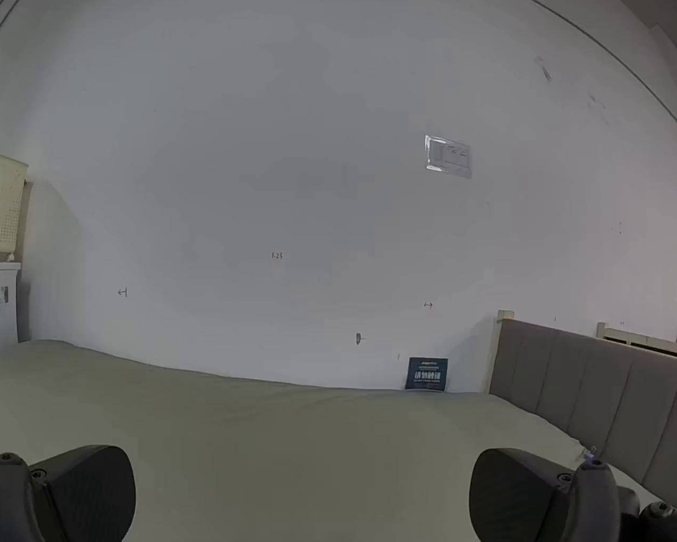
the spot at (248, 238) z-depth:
109.4 centimetres
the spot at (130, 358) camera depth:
101.1 centimetres
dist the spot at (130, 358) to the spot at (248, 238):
71.2 centimetres
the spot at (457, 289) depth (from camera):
119.7 centimetres
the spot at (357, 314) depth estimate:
114.1 centimetres
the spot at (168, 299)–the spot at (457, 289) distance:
116.7 centimetres
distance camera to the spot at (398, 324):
116.1 centimetres
